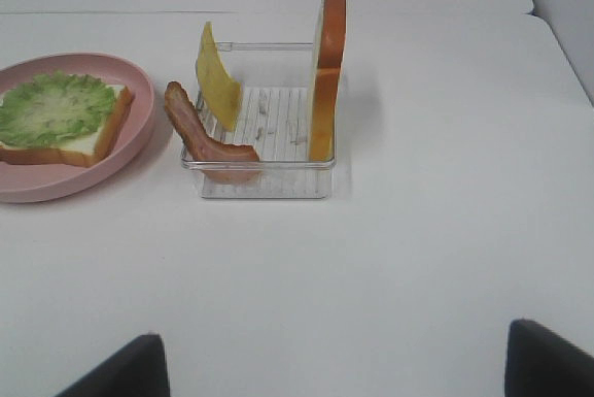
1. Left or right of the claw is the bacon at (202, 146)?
Left
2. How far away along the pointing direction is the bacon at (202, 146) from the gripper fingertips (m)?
Roughly 0.349 m
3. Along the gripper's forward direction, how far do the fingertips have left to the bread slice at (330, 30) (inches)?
Roughly 13.2 in
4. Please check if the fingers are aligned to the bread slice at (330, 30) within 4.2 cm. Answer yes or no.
No
